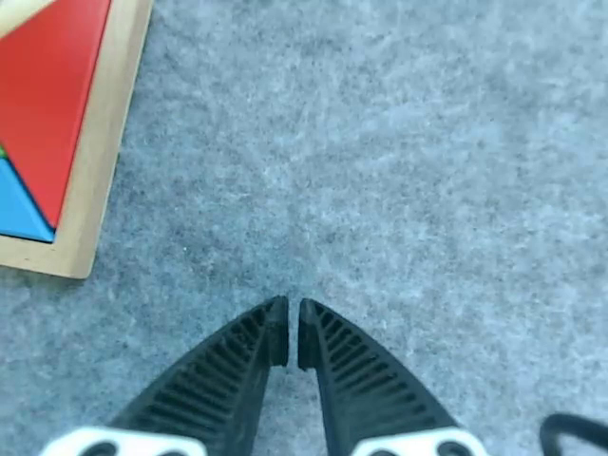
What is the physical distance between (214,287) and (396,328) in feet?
0.197

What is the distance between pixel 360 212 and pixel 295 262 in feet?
0.088

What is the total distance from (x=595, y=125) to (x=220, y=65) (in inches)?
4.98

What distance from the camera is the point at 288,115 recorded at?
14.7 cm

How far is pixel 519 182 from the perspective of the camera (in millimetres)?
138

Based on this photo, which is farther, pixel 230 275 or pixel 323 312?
pixel 230 275

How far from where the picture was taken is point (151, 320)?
140 millimetres

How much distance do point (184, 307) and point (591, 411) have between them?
129 mm

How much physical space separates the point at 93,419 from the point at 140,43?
5.00 inches

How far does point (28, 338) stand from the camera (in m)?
0.141

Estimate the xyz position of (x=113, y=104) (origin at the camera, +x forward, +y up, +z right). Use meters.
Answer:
(0.142, 0.041, -0.067)

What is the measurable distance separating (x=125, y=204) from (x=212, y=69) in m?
0.056

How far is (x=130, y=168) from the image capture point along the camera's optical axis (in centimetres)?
14.8

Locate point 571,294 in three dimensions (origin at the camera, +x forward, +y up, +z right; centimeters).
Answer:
(13.3, -2.0, 7.9)

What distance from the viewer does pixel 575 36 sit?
14.3 cm

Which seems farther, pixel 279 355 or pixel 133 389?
pixel 133 389

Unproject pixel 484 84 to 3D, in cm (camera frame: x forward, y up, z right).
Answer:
(14.3, 4.8, 5.6)

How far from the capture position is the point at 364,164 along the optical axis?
142 mm

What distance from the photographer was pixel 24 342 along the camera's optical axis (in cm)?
14.1

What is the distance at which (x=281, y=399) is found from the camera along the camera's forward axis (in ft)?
0.440
